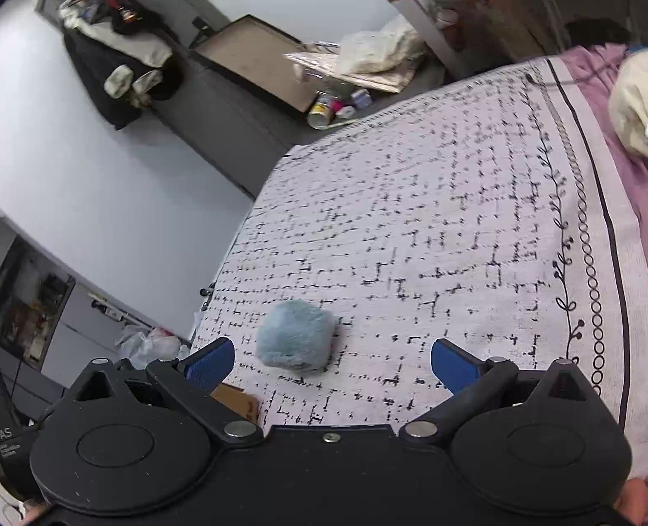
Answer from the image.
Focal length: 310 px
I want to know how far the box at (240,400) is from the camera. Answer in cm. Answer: 35.3 cm
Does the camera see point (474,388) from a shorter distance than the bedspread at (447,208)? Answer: yes
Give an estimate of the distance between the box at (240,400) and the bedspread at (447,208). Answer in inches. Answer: 13.5 in
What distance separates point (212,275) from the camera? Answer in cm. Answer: 161.8 cm
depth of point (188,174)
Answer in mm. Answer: 1550 mm
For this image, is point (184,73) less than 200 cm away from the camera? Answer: yes
